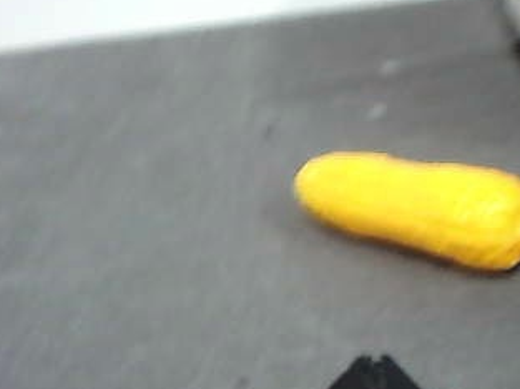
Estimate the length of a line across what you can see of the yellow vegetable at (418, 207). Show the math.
Physical span ≈ 4.1 cm
Endpoints: (409, 246), (429, 164)
Span in the image = √((429 - 409)² + (246 - 164)²) = 84 px
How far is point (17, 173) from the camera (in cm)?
50.9
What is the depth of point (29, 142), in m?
0.552
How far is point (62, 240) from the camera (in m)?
0.429
